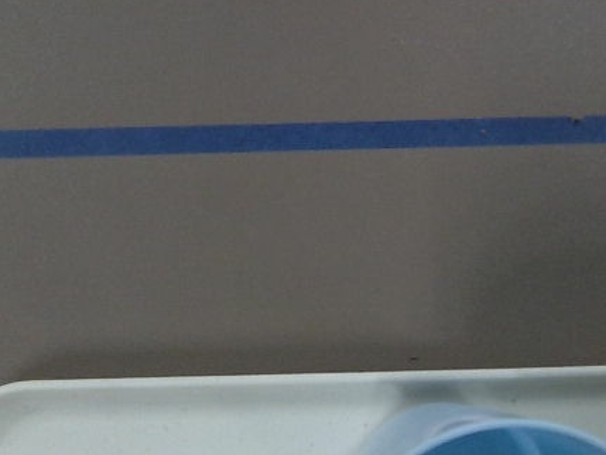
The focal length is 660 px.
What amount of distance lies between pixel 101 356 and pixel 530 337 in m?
0.145

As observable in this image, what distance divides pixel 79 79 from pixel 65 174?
0.033m

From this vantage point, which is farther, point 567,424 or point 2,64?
point 2,64

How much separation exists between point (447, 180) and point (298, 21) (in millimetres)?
76

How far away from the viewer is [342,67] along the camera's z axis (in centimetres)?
23.1

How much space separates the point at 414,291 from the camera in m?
0.222

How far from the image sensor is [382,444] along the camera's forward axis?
0.703 feet

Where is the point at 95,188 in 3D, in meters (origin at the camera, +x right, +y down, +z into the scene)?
(-0.071, -0.013, 0.228)

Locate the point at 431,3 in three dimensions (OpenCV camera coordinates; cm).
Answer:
(4.5, -7.8, 23.3)

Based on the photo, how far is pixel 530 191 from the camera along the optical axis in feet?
0.739

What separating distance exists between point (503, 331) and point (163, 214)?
12.2 centimetres

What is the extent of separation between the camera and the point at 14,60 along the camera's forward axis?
23.3 centimetres

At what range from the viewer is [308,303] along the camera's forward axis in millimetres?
222

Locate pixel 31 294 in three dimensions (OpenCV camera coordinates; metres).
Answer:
(-0.092, 0.023, 0.224)

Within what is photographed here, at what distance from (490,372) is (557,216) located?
0.193 feet

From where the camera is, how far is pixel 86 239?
0.741 ft

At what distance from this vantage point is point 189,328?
222 millimetres

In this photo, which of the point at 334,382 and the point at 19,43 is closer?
the point at 334,382

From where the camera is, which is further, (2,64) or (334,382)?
(2,64)

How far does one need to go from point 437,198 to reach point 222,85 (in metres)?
0.084

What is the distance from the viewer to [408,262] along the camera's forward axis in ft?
0.732
